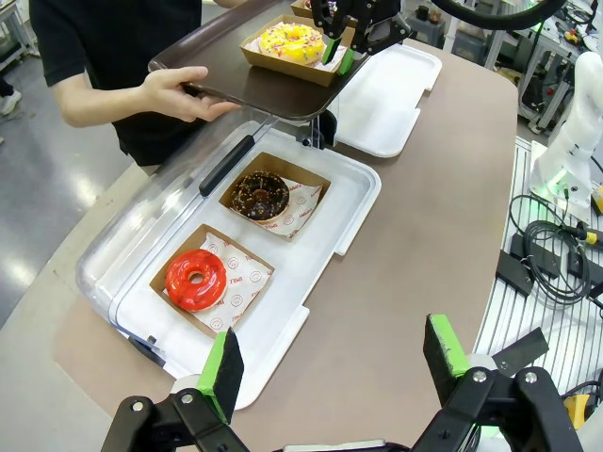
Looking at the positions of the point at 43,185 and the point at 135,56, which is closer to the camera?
the point at 135,56

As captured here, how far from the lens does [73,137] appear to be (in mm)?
1855

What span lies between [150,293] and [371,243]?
375 millimetres

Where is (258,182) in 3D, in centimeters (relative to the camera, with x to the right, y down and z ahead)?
(-6.2, -9.0, 59.2)

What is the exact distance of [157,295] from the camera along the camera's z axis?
47.6cm

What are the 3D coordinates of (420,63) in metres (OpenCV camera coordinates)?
(0.372, -0.499, 0.872)

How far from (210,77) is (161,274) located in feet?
0.98

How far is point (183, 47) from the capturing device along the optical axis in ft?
1.57

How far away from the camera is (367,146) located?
2.199ft

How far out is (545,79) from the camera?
149.6cm

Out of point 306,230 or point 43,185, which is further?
point 43,185

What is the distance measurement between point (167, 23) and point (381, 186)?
0.52m

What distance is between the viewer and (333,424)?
1.340 feet

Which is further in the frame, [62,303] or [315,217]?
[62,303]

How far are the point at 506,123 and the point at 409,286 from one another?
2.166 feet

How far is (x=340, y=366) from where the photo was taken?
45.8 cm

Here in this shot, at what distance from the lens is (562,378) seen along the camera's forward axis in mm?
493

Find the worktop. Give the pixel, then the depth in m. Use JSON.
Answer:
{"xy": [415, 245], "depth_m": 0.600}
